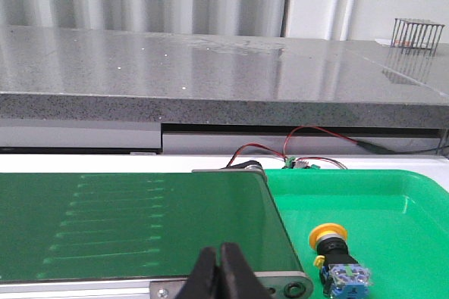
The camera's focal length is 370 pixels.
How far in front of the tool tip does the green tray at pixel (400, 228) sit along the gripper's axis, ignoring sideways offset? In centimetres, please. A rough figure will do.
Roughly 29 centimetres ahead of the tips.

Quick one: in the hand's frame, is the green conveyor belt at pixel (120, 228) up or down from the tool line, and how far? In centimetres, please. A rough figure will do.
Go 8 centimetres down.

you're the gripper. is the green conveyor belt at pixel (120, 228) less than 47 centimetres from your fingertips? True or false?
True

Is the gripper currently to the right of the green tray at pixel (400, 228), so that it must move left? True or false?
False

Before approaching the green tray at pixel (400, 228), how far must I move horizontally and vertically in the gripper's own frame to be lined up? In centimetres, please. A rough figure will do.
It's 21 centimetres right and 14 centimetres down in the gripper's frame.

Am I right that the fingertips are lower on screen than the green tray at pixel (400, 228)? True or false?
True.

